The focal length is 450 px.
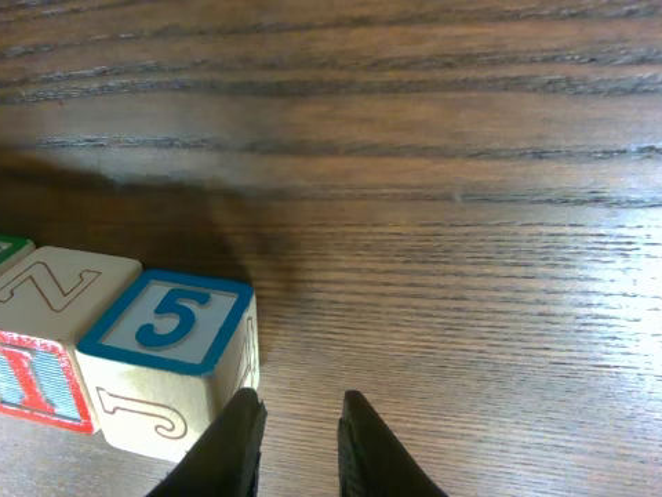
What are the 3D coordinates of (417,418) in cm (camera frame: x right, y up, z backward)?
(2.3, -4.5, -12.1)

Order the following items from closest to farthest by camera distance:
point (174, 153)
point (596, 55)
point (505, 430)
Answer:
point (596, 55) < point (174, 153) < point (505, 430)

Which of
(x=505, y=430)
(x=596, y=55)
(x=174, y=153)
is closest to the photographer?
(x=596, y=55)

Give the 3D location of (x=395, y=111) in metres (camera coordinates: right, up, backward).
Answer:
(0.011, 0.025, -0.081)

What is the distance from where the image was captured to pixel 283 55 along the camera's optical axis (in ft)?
0.26

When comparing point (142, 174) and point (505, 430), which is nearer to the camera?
point (142, 174)

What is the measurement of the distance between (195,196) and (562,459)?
11.3 cm

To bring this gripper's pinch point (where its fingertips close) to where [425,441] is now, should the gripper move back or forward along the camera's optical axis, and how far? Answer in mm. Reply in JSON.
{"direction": "forward", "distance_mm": 30}

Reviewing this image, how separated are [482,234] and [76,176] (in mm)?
90

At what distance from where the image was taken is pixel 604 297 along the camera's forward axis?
0.306 ft

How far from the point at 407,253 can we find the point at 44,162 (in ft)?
0.28

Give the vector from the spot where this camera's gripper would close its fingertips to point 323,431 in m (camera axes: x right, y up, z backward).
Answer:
(0.005, -0.019, -0.036)

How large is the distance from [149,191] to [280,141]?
0.110 feet

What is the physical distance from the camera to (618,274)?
9.0 centimetres

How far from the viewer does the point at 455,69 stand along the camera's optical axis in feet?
0.25

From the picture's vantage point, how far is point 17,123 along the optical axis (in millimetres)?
95

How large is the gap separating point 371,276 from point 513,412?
0.169ft

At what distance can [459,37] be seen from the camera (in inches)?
2.89

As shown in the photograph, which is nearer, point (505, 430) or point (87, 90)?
point (87, 90)

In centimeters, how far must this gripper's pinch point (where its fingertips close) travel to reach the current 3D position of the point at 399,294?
3.4

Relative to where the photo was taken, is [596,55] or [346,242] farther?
[346,242]

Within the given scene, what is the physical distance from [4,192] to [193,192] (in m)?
0.05

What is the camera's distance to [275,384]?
0.406ft

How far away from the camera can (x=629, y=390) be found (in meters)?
0.10

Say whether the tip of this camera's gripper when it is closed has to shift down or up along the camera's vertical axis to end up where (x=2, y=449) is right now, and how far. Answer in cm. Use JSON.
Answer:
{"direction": "down", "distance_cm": 4.9}

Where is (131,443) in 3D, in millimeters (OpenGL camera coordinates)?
(-46, -45, -99)

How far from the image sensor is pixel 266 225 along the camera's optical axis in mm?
98
